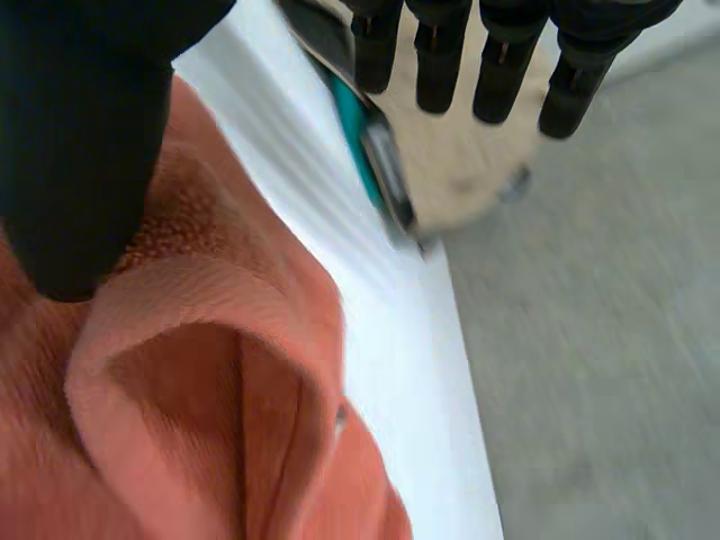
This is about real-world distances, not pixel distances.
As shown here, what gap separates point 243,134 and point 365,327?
0.168m

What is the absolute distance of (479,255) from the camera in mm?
739

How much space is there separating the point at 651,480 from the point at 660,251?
11.64 inches

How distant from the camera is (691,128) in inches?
25.98

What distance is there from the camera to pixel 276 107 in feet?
1.107

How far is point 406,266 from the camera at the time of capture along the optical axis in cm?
51.2

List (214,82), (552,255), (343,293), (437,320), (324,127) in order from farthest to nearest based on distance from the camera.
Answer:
(552,255) > (437,320) > (324,127) > (343,293) > (214,82)

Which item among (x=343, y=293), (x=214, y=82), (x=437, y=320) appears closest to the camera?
(x=214, y=82)

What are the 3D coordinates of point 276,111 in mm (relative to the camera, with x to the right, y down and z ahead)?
(-61, -117, 335)

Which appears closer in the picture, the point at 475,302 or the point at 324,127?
the point at 324,127

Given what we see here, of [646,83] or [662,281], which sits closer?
[662,281]

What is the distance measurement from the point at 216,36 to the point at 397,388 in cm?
29.5

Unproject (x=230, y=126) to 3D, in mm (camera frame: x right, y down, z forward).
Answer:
(-77, -86, 271)

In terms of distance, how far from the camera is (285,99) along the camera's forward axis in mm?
357

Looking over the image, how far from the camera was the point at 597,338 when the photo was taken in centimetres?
59.2

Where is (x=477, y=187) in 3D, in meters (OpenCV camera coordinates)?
(0.130, -0.084, 0.473)

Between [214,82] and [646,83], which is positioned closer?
[214,82]

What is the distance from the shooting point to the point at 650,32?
702mm

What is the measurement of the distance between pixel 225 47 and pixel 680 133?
0.688 metres

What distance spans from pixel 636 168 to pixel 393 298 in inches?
19.53

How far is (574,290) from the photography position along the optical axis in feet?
2.088

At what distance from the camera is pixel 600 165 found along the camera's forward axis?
706 millimetres

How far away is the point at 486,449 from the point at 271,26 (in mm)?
562
